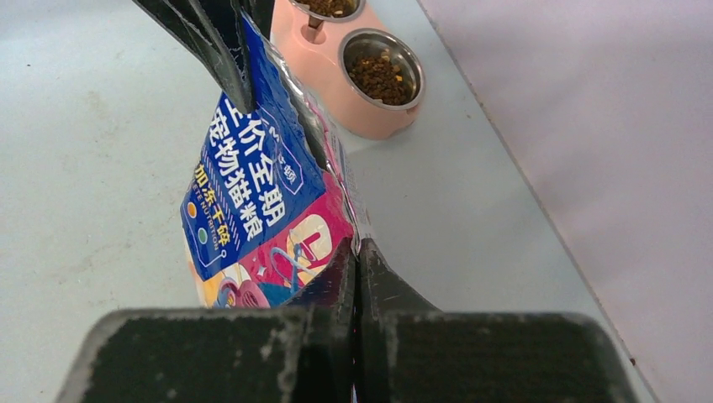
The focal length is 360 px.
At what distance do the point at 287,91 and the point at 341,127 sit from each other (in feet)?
1.165

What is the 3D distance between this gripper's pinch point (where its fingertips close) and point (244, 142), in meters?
0.097

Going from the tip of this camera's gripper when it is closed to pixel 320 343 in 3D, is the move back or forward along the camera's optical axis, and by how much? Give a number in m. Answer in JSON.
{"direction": "back", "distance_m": 0.107}

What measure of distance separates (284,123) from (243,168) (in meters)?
0.055

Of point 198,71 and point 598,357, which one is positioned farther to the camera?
point 198,71

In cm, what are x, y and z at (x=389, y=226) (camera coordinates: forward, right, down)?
(47.9, 4.0, 3.2)

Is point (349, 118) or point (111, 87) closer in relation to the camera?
point (111, 87)

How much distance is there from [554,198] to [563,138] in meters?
0.104

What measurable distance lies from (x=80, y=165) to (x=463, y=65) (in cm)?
59.3

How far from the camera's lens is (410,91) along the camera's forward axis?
0.528 meters

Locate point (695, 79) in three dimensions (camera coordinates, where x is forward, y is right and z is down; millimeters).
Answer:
(422, 396, -145)

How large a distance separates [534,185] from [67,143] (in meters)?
0.656

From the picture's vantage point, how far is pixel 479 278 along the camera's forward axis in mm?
511

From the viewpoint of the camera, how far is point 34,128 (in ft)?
1.153

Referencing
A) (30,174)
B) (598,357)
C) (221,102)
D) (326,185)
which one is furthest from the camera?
(30,174)

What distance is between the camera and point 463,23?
0.628m

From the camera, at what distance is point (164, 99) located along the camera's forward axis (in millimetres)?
413

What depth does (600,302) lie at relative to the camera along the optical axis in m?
0.602

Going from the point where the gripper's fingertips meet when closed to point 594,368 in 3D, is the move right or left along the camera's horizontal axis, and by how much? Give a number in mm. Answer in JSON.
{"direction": "right", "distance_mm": 21}

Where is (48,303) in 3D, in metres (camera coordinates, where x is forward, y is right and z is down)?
(0.312, -0.271, 0.088)

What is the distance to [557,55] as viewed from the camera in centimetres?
52.8

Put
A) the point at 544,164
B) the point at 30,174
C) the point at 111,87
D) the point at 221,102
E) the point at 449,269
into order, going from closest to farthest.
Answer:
1. the point at 221,102
2. the point at 30,174
3. the point at 111,87
4. the point at 449,269
5. the point at 544,164

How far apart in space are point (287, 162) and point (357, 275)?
3.43 inches

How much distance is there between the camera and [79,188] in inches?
13.77

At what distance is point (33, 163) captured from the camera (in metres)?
0.341

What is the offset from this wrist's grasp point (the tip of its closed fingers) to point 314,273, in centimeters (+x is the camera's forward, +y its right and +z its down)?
(2.0, -2.0, 1.5)

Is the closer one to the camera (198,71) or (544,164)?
(198,71)
